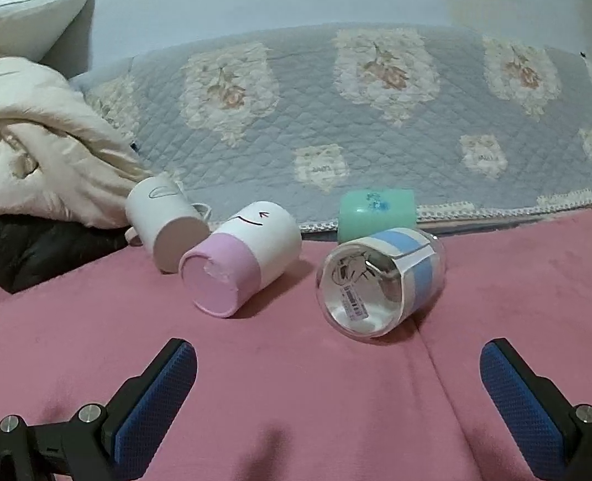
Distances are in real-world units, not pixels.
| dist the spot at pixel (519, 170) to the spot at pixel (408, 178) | 21.9cm |
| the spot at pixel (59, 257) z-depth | 36.9cm |
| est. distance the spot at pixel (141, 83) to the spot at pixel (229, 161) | 27.2cm |
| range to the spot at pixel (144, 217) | 36.4cm |
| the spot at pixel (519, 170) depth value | 50.7cm |
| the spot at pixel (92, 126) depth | 41.4cm |
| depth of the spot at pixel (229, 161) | 58.3cm |
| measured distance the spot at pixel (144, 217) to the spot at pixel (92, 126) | 19.5cm |
